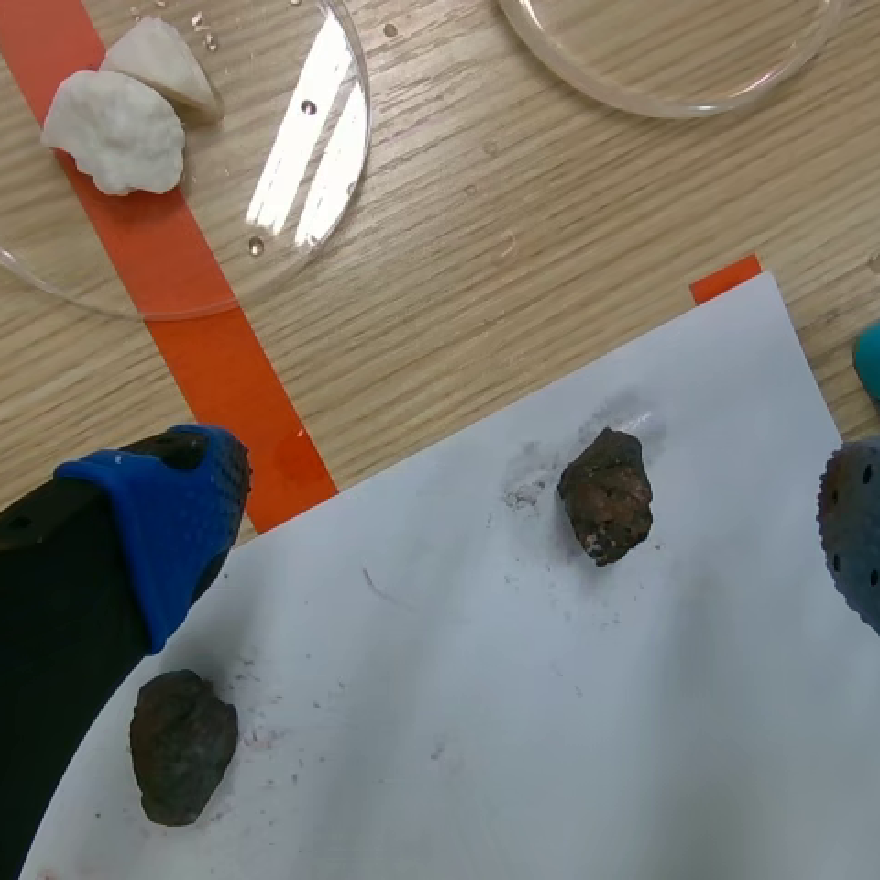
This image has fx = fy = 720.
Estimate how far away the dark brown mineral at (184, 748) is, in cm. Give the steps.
Physical size: about 2.9 cm
Edge pixels: (184, 671), (184, 824)
Size in pixels = 824 - 671 = 153 px
Distance from the camera = focal length * physical size / size in pixels = 720 * 2.9 / 153 = 13.6 cm
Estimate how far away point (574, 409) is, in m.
0.168
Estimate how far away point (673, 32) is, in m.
0.172
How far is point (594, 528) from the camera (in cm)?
15.4
